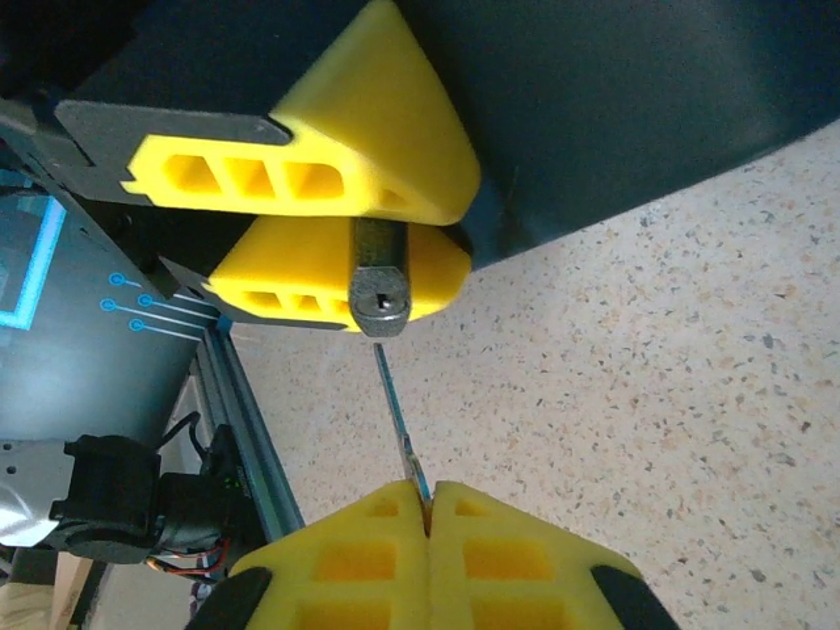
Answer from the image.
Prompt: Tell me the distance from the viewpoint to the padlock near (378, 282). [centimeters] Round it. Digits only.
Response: 10

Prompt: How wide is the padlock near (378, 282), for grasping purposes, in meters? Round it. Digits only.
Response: 0.01

